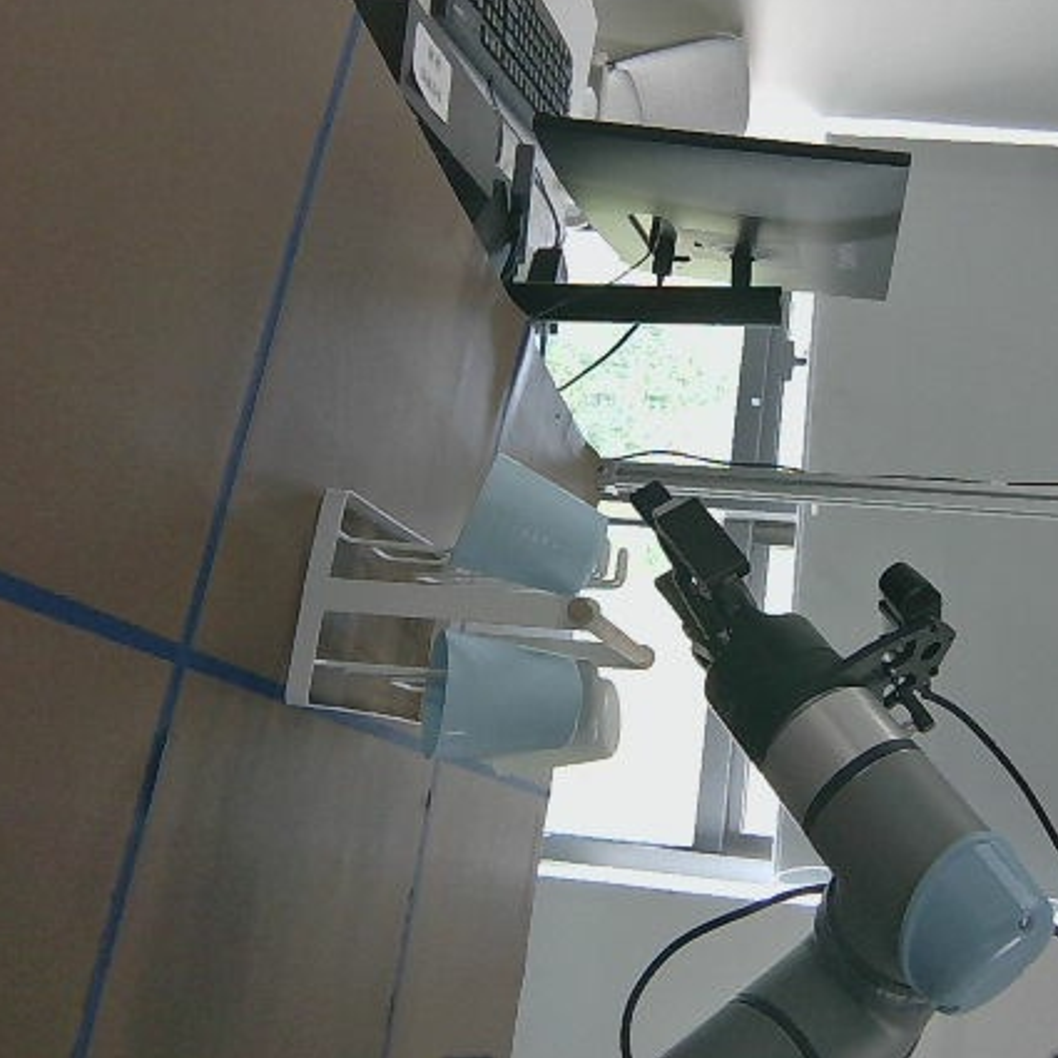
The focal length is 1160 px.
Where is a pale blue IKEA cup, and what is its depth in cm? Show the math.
Location: (521, 526)
Edges: (474, 508), (603, 567)
Apparent size = √((603 − 474)² + (567 − 508)²) = 142 px
True size ≈ 8.7 cm
Distance = focal length × true size / apparent size = 1160 × 8.7 / 142 = 71.1 cm
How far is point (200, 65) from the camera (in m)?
0.549
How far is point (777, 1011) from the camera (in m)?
0.496
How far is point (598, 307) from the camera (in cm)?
121.6
